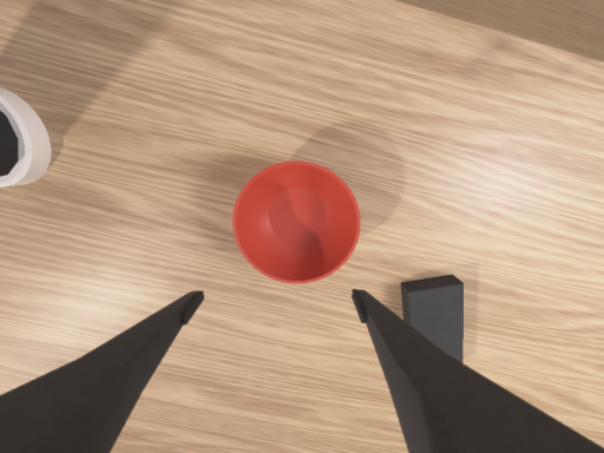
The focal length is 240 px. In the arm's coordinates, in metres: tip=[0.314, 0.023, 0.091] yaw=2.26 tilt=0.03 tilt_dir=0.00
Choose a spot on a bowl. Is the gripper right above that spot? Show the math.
Bowl: at (296, 222)
Spot straight below the gripper: (292, 214)
Gap right in the image ≈ 0.004 m
Gap up in the image ≈ -0.007 m
Image right, in the arm's axes = (cos(yaw), sin(yaw)) = (cos(2.26), sin(2.26)) = (-0.636, 0.772)
Image up, in the arm's axes = (-sin(yaw), cos(yaw)) = (-0.772, -0.636)
Move = gap right × image right + gap up × image up = 0.004 × (-0.636, 0.772) + (-0.007) × (-0.772, -0.636) = (0.003, 0.008) m
New position = tip + move = (0.314, 0.023) + (0.003, 0.008) = (0.317, 0.031) m
Length of the move = √(0.003² + 0.008²) = 0.009 m
Lined up (within 0.02 m)? 0.009 < 0.02, so yes
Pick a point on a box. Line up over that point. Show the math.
Box: at (437, 312)
Spot straight below the gripper: (292, 214)
Gap right in the image ≈ 0.153 m
Gap up in the image ≈ -0.103 m
Image right, in the arm's axes = (cos(yaw), sin(yaw)) = (cos(2.26), sin(2.26)) = (-0.636, 0.772)
Image up, in the arm's axes = (-sin(yaw), cos(yaw)) = (-0.772, -0.636)
Move = gap right × image right + gap up × image up = 0.153 × (-0.636, 0.772) + (-0.103) × (-0.772, -0.636) = (-0.018, 0.184) m
New position = tip + move = (0.314, 0.023) + (-0.018, 0.184) = (0.296, 0.207) m
Length of the move = √((-0.018)² + 0.184²) = 0.185 m
Lined up to begin with (within 0.02 m)? 0.185 ≥ 0.02, so no
